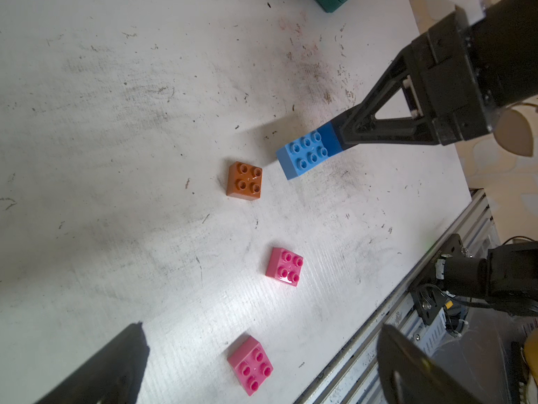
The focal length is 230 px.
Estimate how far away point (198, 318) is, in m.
0.22
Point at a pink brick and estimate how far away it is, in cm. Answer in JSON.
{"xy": [249, 362], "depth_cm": 22.2}
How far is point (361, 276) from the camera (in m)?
0.34
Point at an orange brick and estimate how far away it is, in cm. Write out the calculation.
Position in the image: (245, 176)
Edges: (242, 198), (246, 164)
Span in the image = sqrt((246 - 242)^2 + (198 - 164)^2) = 34 px
True span: about 3.3 cm
Distance from the camera = focal length * true span / span in the image = 230 * 3.3 / 34 = 22.3 cm
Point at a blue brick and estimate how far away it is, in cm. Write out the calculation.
Position in the image: (305, 152)
Edges: (281, 166), (336, 137)
Span in the image = sqrt((336 - 281)^2 + (166 - 137)^2) = 62 px
True span: about 6.6 cm
Distance from the camera = focal length * true span / span in the image = 230 * 6.6 / 62 = 24.5 cm
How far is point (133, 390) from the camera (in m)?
0.09
